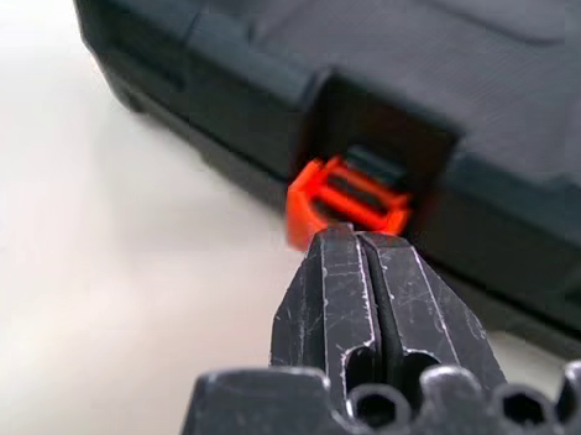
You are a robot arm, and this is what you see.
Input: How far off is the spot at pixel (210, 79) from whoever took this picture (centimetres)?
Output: roughly 13.6 cm
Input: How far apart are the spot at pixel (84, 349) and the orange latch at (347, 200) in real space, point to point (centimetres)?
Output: roughly 8.9 cm
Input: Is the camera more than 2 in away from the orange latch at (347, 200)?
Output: yep
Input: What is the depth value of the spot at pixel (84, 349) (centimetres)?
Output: roughly 14.6 cm
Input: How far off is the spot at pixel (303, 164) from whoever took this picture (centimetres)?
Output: roughly 13.8 cm
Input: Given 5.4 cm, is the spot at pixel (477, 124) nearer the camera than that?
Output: nope
